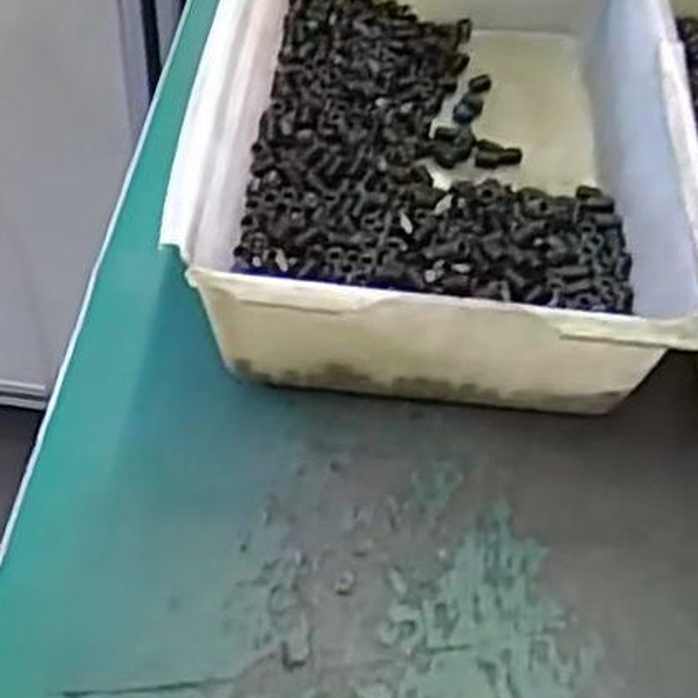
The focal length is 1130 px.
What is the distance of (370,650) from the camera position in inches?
10.65

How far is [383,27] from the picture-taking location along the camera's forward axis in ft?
1.317

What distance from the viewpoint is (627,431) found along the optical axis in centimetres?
30.9

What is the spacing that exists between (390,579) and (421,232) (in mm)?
102

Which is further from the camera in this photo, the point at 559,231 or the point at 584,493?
the point at 559,231

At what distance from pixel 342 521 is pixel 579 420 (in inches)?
2.85

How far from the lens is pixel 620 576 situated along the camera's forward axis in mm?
285

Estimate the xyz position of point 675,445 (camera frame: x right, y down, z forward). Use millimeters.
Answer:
(87, 26, 306)

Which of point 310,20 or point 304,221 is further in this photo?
point 310,20

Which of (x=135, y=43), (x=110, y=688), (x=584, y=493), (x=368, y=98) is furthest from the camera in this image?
(x=135, y=43)

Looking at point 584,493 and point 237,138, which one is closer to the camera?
point 584,493

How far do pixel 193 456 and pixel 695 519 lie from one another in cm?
13.1

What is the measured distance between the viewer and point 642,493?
11.72 inches

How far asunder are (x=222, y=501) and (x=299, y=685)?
0.052 m

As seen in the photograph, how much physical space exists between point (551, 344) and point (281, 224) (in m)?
0.091

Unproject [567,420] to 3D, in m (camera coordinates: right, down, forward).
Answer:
(0.060, 0.019, 0.312)

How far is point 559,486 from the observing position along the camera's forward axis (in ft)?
0.984

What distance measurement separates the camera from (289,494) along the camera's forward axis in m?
0.296

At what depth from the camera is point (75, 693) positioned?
0.864 ft

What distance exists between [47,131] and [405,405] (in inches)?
24.20

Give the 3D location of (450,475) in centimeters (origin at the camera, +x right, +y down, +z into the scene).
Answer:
(2.7, 3.3, 30.1)

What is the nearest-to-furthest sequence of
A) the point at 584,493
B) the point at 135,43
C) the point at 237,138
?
the point at 584,493 < the point at 237,138 < the point at 135,43

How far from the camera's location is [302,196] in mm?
335
